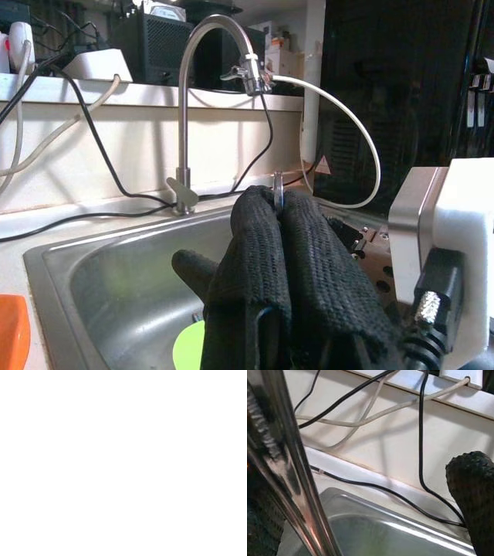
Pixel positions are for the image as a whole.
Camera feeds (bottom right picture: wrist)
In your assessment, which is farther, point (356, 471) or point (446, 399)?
point (356, 471)

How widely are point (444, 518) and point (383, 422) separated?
0.685ft

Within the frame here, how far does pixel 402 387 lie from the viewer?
494mm

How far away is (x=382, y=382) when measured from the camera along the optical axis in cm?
47.3

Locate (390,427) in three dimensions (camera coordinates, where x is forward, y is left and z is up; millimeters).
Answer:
(538, -37, 67)

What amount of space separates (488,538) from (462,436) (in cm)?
46.4

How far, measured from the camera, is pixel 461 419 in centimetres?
51.2

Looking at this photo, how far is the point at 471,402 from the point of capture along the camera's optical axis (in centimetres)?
47.7

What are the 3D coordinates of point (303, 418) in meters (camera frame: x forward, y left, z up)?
(0.521, 0.127, 0.083)

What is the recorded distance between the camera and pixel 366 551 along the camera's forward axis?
1.446 feet

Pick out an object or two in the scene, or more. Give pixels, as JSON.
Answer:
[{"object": "metal utensil", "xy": [266, 449]}]

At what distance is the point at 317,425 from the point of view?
55.5 cm

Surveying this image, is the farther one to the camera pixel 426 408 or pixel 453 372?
pixel 426 408

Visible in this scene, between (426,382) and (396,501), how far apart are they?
0.222 meters

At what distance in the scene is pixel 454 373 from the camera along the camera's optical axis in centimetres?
45.3

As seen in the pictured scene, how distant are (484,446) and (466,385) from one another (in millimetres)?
121

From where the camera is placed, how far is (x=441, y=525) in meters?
0.509
